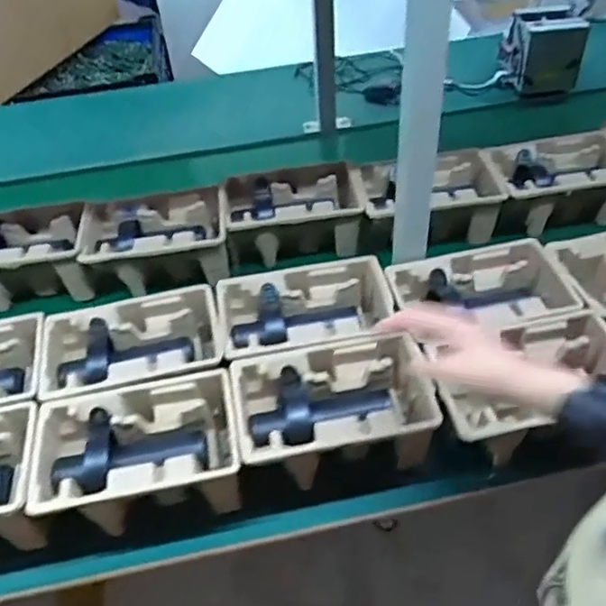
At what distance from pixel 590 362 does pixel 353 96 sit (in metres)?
0.90

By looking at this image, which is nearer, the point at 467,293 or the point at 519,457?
the point at 519,457

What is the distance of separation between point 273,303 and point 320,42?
72.1 cm

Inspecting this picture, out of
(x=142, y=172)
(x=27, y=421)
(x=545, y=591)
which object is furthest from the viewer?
(x=142, y=172)

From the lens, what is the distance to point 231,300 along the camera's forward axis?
87.8 cm

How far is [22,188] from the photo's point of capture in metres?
1.44

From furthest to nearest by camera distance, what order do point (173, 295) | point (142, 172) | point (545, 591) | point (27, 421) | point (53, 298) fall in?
point (142, 172) > point (53, 298) > point (173, 295) > point (27, 421) > point (545, 591)

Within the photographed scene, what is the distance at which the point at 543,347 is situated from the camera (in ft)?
2.52

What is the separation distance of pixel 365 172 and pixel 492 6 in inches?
69.24

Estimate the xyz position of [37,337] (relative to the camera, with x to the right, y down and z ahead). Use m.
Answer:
(-0.359, 0.047, 0.837)

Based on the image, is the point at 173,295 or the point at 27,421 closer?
the point at 27,421

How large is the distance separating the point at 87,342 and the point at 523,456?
57.9cm

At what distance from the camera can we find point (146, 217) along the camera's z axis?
3.303ft

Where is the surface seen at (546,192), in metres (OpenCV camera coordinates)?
(0.400, -0.182, 1.019)

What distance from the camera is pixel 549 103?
1.45 m

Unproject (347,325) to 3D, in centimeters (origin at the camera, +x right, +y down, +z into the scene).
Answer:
(5.8, 2.8, 79.8)

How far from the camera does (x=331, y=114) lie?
1356 millimetres

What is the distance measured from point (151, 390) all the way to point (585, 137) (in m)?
0.87

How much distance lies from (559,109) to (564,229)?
49.1 centimetres

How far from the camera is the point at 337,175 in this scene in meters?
1.04

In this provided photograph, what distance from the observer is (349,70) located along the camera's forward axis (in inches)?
58.79

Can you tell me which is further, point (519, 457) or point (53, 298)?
point (53, 298)

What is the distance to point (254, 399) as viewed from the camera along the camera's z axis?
775 millimetres
